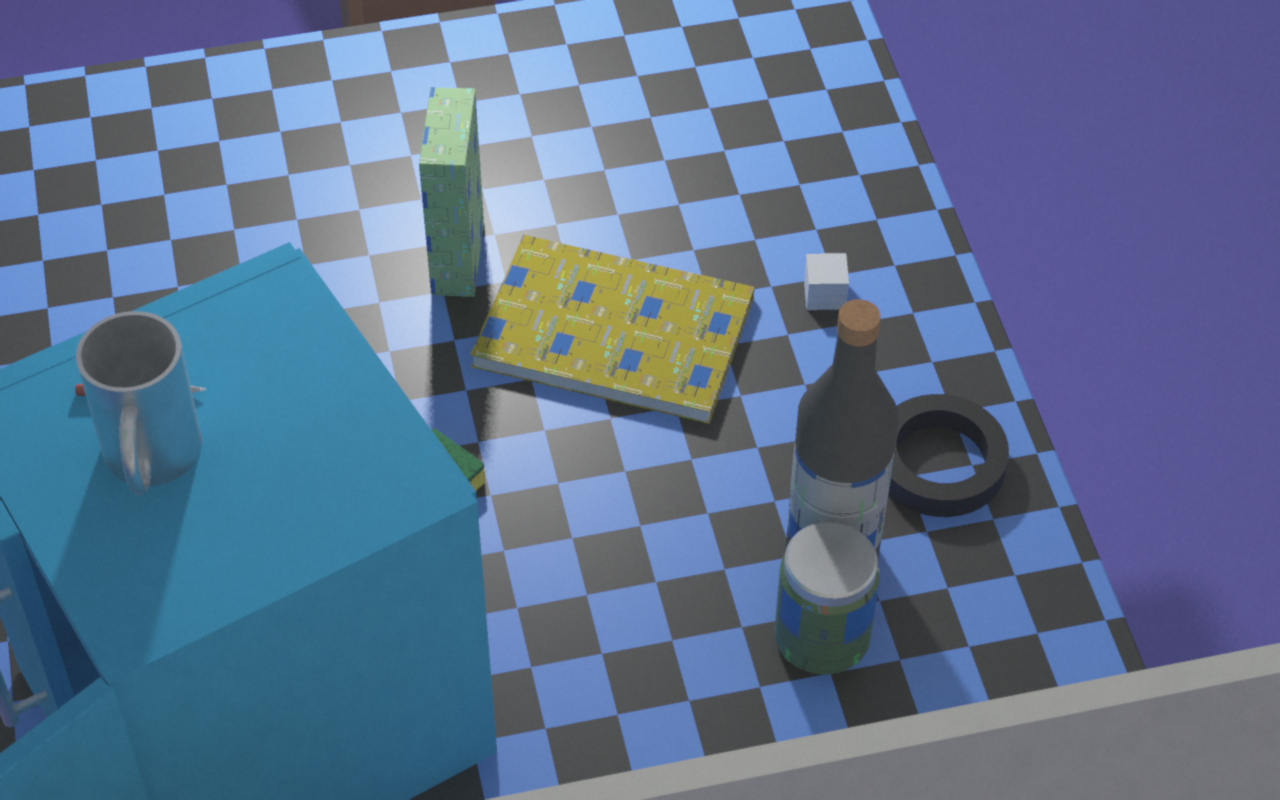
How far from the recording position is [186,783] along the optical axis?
5.441ft

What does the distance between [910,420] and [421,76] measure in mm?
610

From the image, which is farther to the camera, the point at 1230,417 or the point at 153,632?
the point at 1230,417

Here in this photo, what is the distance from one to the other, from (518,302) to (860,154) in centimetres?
36.7

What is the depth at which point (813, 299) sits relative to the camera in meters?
2.138

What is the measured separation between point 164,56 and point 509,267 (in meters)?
0.442

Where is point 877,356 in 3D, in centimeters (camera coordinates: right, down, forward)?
(20.5, -3.8, 211.7)

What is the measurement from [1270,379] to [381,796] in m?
1.754

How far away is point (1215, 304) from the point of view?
3.291 metres

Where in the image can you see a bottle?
[845,435]

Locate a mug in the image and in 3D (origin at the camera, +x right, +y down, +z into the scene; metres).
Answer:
[145, 415], at (-0.316, 0.010, 1.566)

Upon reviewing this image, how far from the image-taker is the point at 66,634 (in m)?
1.905

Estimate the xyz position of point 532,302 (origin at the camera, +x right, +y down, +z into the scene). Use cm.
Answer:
(-9.4, -8.5, 213.0)

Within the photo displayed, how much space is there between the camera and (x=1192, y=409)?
3179 millimetres

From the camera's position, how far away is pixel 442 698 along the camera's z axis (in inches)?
69.66

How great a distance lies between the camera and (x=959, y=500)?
6.543ft

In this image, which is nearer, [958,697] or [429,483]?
[429,483]

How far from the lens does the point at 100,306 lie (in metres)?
2.147

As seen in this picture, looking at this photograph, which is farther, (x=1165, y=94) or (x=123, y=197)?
(x=1165, y=94)
